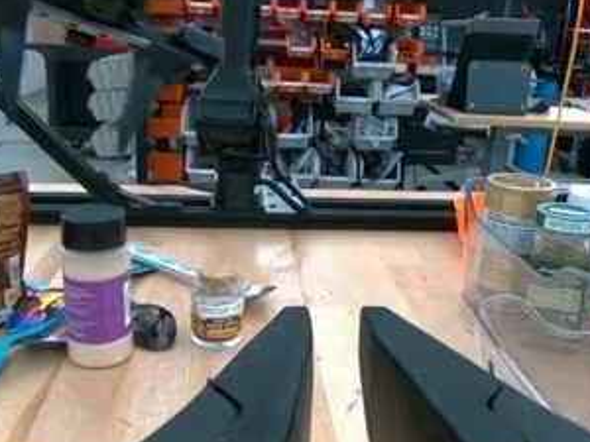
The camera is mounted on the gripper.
1. Check whether the distance from the camera to the spot at pixel (447, 118) exceeds 6 ft.
yep
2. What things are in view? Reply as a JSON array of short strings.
["bottle with a purple label", "small glass jar", "brown bag", "colorful utensils", "clear plastic bin", "containers in the clear bin", "wooden table", "storage bins on a rack", "robot arm", "gripper fingers"]
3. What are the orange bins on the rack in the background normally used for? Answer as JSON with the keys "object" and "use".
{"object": "orange bins", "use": "storing and sorting small parts or tools"}
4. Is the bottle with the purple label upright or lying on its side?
Upright
5. how far is the jar at (97, 289) from the spot at pixel (435, 87) in real life
(Unit: feet) A rough figure will do. Tell me briefly.
Around 8 ft, point to point.
6. How far back from the lens is the spot at pixel (286, 24), in feet? A rough figure will do. Tell me briefly.
I'd say 7 ft.
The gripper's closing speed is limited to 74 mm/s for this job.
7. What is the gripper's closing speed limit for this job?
74 mm/s
